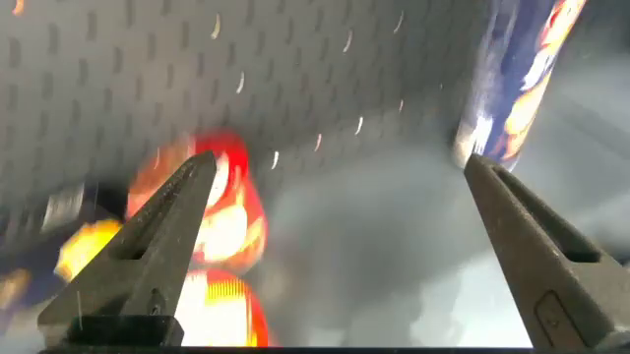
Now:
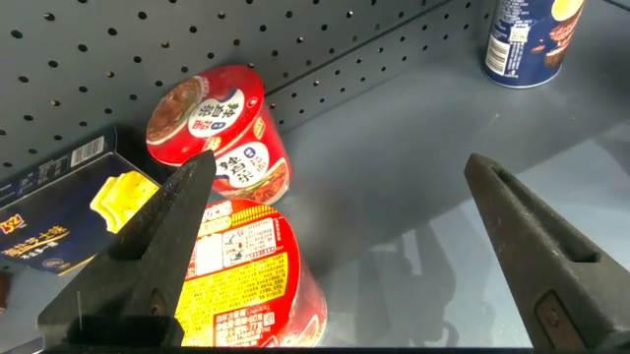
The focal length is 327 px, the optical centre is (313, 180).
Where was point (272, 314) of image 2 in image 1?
out of view
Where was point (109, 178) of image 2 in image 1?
[84, 224]
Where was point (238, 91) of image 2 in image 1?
[224, 157]
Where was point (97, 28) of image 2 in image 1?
[99, 90]
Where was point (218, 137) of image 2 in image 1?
hidden
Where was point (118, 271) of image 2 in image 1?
on the gripper
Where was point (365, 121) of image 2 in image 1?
[341, 190]
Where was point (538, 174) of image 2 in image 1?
[494, 260]
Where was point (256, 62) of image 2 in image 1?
[244, 129]
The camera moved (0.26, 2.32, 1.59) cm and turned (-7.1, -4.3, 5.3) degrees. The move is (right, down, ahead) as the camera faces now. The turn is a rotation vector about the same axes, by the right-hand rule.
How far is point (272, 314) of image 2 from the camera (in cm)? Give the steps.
Same point in image 1: out of view, so can't triangulate
Estimated depth ~ 14.5 cm
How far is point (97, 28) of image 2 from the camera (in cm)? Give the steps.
Same point in image 1: (99, 90)
Lens distortion: small
Without the rotation = (99, 90) rotated by (7.1, 4.3, -5.3) degrees = (116, 69)
Disparity in y = 69 - 28 = 41 px
Pixels from centre = 69 - 180 = -111 px
Depth = (focal length * move down - pixels from centre * move ahead) / disparity = (327 * 2.32 - (-111) * 1.59) / 41 = (758.64 - (-176.49)) / 41 = 935.13 / 41 = 22.8 cm
